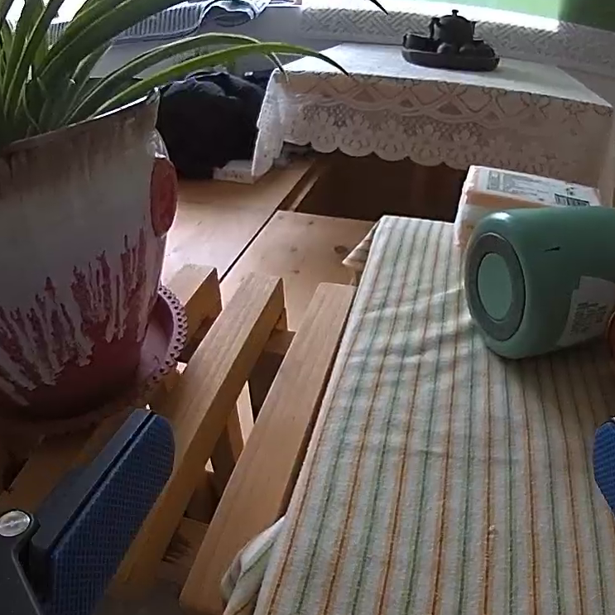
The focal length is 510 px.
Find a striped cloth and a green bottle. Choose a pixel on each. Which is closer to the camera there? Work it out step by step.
Striped cloth: at (448, 602), depth: about 15.0 cm
Green bottle: at (545, 272), depth: about 23.3 cm
Depths: 15.0 < 23.3
Answer: striped cloth
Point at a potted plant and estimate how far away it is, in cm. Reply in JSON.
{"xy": [20, 175], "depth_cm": 14.5}
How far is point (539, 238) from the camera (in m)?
0.239
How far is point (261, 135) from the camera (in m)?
1.039
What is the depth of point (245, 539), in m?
0.185
